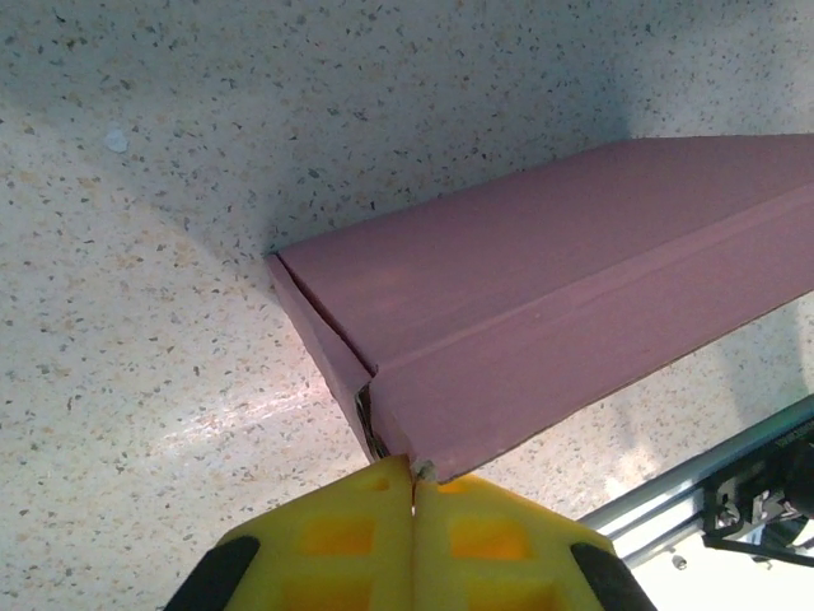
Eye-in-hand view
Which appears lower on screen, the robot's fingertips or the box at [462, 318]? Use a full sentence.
The robot's fingertips are lower in the photo.
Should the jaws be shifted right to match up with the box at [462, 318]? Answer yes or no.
yes
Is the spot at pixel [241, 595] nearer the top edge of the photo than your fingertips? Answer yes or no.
No.
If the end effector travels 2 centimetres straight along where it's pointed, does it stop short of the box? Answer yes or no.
yes
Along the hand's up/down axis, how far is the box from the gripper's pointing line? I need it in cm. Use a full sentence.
In the gripper frame, the box's up/down displacement from the approach line is 1.6 centimetres up.
